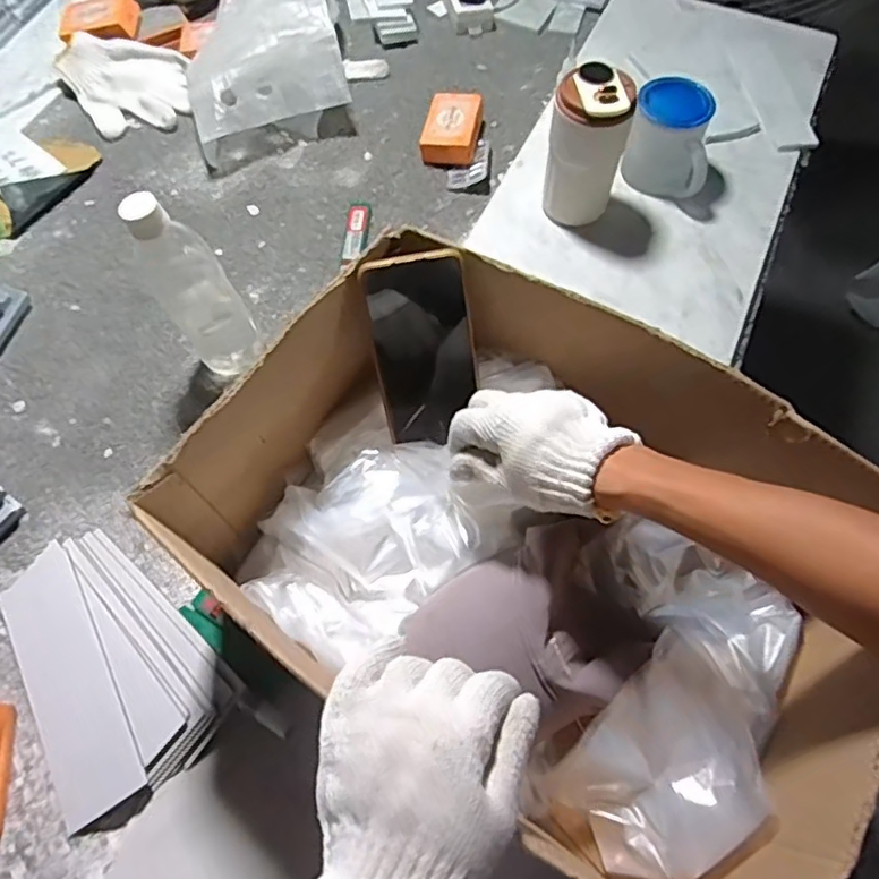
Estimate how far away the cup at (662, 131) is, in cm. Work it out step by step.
Edge pixels: (670, 76), (670, 200)
True size ≈ 14.0 cm
Size in the image = 200 − 76 = 124 px
Focal length ≈ 680 px
Depth = focal length × true size / size in the image = 680 × 14.0 / 124 = 76.8 cm
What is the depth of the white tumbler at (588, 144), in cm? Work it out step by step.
Edge pixels: (602, 60), (570, 228)
True size ≈ 17.9 cm
Size in the image = √((602 − 570)² + (228 − 60)²) = 171 px
Depth = focal length × true size / size in the image = 680 × 17.9 / 171 = 71.2 cm
